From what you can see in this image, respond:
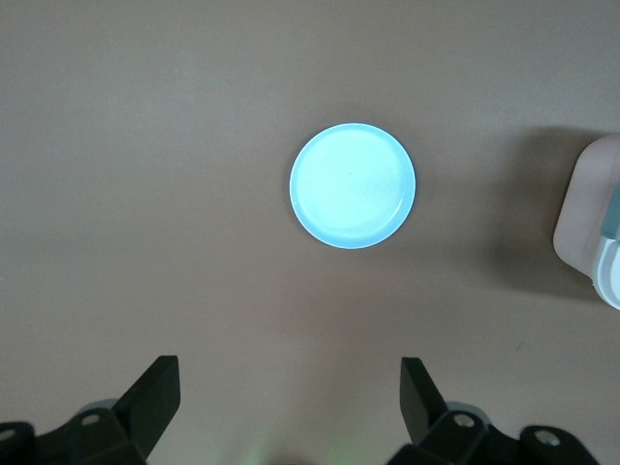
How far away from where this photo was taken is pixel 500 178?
0.56m

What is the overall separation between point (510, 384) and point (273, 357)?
413mm

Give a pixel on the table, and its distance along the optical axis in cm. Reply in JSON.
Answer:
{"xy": [289, 378], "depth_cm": 65.6}

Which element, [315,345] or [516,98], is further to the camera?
[315,345]

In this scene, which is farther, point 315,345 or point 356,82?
point 315,345

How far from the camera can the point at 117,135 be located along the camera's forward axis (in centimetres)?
56.4

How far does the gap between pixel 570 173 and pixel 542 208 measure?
6.3cm

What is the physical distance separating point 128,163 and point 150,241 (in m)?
0.13

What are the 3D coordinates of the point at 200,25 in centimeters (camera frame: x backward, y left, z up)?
(-52.4, 15.9, 29.7)

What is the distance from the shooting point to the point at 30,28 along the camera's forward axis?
532 mm

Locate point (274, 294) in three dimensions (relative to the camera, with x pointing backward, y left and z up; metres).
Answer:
(-0.619, 0.063, -0.096)

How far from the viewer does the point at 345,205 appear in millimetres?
574

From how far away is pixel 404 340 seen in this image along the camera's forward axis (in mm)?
632

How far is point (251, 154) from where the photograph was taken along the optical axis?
565mm

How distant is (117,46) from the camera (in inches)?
21.00

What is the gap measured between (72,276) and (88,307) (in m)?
0.06

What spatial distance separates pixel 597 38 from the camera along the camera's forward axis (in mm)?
513

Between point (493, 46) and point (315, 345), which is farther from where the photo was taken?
point (315, 345)
